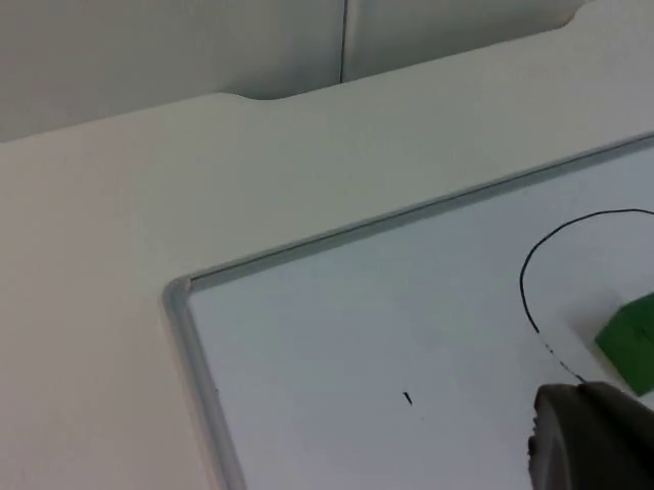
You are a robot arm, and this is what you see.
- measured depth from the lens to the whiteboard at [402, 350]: 45 cm
